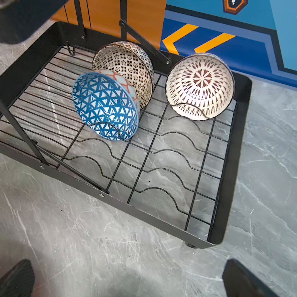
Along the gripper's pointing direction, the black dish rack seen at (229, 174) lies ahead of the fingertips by 186mm.
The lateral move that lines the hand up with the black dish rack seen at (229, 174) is 146mm to the right.
